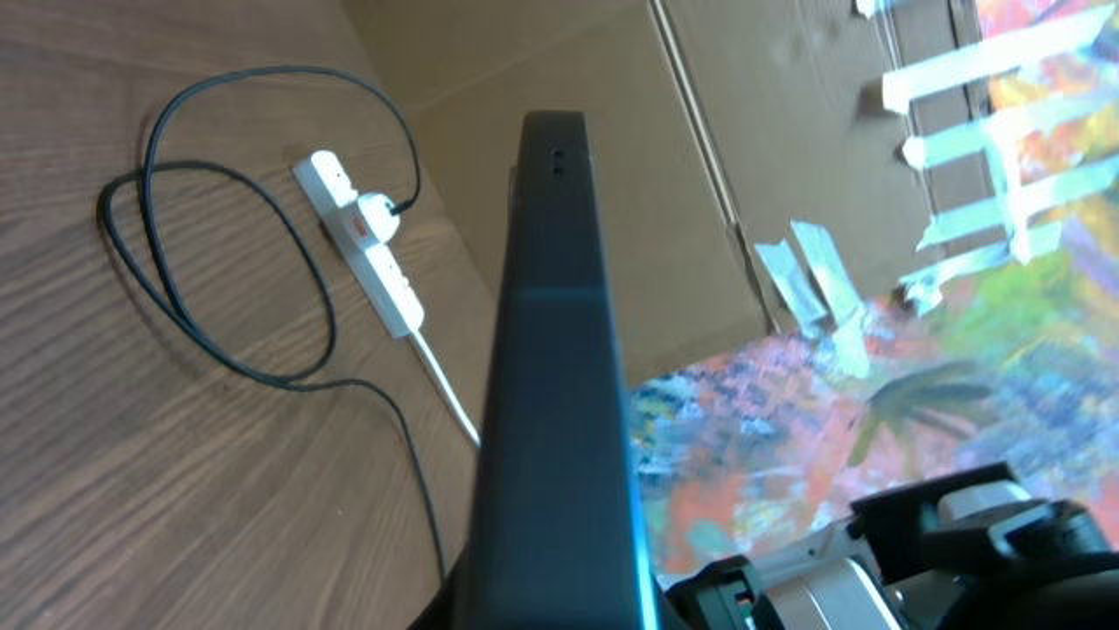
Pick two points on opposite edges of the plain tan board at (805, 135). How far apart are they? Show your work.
Physical size: about 24.9 cm
Opposite edges: (723, 164), (875, 112)
Apparent size = sqrt((875 - 723)^2 + (164 - 112)^2) = 161 px
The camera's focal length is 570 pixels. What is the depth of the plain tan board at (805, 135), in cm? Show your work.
Depth = focal length * physical size / apparent size = 570 * 24.9 / 161 = 88.2 cm
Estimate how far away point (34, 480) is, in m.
0.254
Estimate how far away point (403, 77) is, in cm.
91.5
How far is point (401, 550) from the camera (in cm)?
48.7
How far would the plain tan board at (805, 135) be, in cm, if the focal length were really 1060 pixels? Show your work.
Depth = focal length * physical size / apparent size = 1060 * 24.9 / 161 = 163.9 cm
